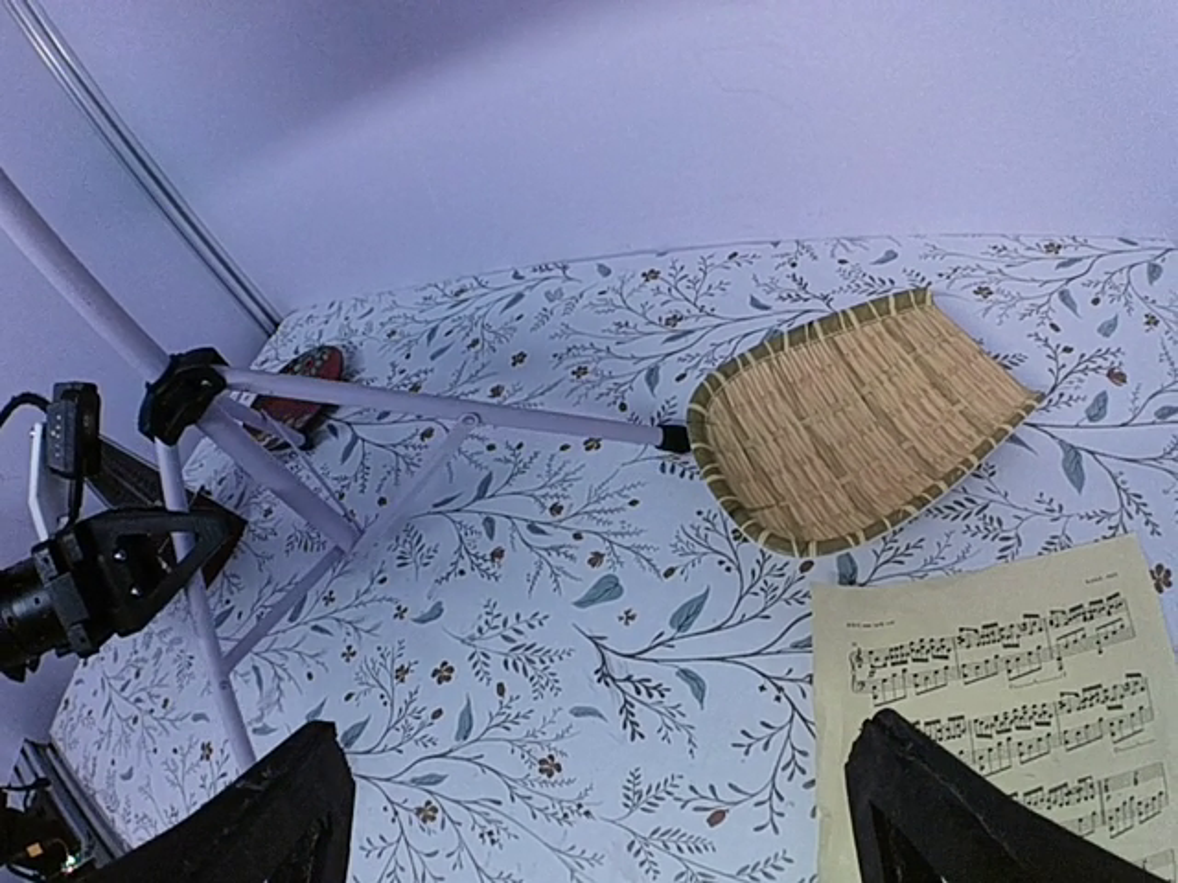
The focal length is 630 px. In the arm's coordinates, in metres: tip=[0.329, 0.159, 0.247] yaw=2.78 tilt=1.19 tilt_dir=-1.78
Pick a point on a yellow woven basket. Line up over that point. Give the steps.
Yellow woven basket: at (836, 427)
Spot straight below the gripper: (776, 837)
Error right in the image ≈ 0.081 m
Error up in the image ≈ 0.238 m
Image right, in the arm's axes = (cos(yaw), sin(yaw)) = (cos(2.78), sin(2.78)) = (-0.935, 0.354)
Image up, in the arm's axes = (-sin(yaw), cos(yaw)) = (-0.354, -0.935)
Move = error right × image right + error up × image up = 0.081 × (-0.935, 0.354) + 0.238 × (-0.354, -0.935) = (-0.160, -0.194) m
Target = tip + move = (0.329, 0.159) + (-0.160, -0.194) = (0.169, -0.035) m
Distance to move = √((-0.160)² + (-0.194)²) = 0.251 m
Lined up before the move (within 0.02 m)? 0.251 ≥ 0.02, so no
